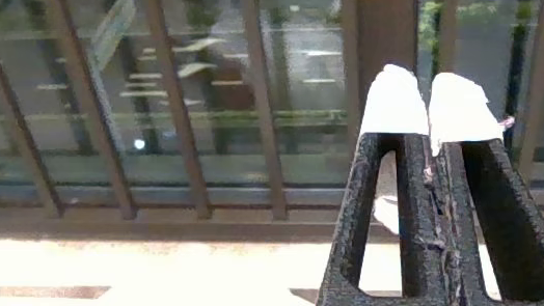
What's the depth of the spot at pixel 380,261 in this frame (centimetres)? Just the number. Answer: 110.1
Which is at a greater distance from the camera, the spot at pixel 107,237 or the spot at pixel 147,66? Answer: spot at pixel 107,237
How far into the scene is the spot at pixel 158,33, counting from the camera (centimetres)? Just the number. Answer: 92.1
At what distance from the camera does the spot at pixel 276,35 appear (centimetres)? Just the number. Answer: 90.7
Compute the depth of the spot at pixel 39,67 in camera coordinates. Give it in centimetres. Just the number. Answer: 100.6
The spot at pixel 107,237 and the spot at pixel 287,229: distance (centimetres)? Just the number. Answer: 31.2
